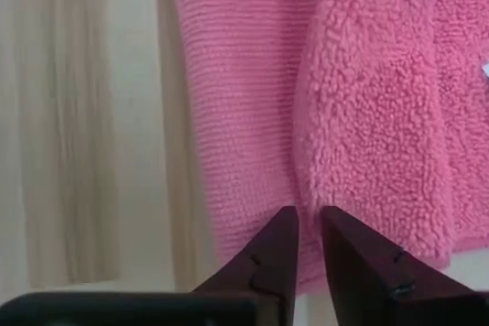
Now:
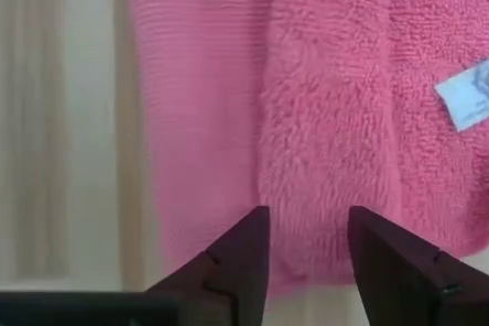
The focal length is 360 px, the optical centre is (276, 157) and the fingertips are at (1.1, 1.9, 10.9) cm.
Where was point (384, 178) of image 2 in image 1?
[431, 163]
